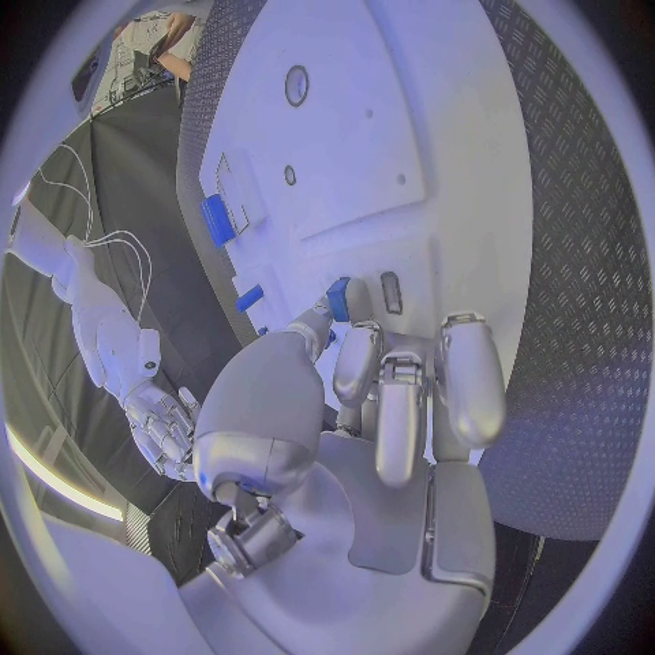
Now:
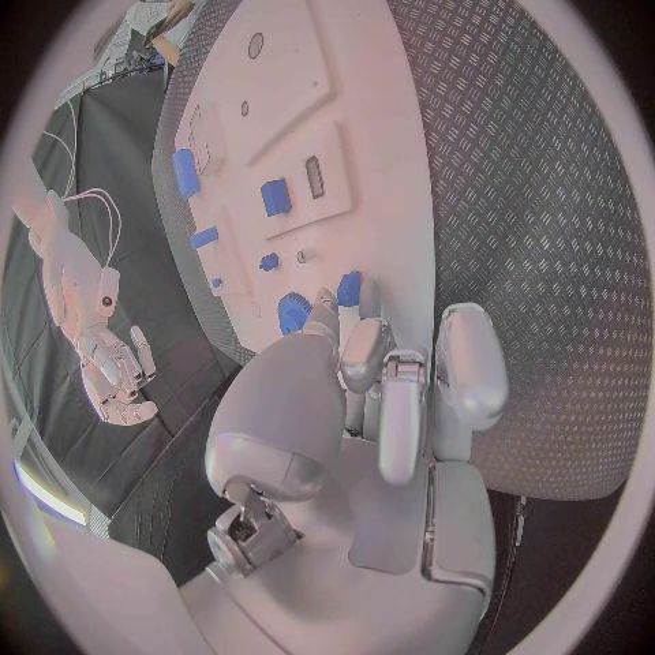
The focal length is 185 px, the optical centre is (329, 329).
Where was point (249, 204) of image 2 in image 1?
[302, 278]
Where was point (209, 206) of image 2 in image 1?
[249, 258]
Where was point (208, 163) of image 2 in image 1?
[246, 226]
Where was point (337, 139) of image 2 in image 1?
[427, 263]
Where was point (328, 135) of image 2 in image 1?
[415, 253]
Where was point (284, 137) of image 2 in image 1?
[349, 225]
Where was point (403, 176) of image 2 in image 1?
[493, 317]
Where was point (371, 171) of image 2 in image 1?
[460, 301]
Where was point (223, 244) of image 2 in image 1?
[270, 305]
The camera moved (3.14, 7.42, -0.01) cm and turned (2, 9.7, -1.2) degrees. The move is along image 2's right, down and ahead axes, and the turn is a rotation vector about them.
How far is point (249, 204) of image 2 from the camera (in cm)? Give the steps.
In image 1: (302, 278)
Lens distortion: too large to triangulate
Estimated depth ≈ 17.1 cm
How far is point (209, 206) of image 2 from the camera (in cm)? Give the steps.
In image 1: (249, 258)
Lens distortion: too large to triangulate
Estimated depth ≈ 22.2 cm
